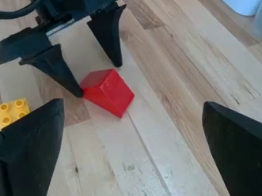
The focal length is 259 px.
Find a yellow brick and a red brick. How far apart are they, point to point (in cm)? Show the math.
Yellow brick: pixel (13, 113), depth ≈ 26.7 cm
Red brick: pixel (108, 92), depth ≈ 28.3 cm
Gap across the image ≈ 10.2 cm
Depth gap = 28.3 - 26.7 = 1.6 cm
Distance = √(gap across the image² + depth gap²) = √(10.2² + 1.6²) = 10.3 cm
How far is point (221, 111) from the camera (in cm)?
9.3
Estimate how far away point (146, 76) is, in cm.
34.0
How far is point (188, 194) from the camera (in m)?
0.25
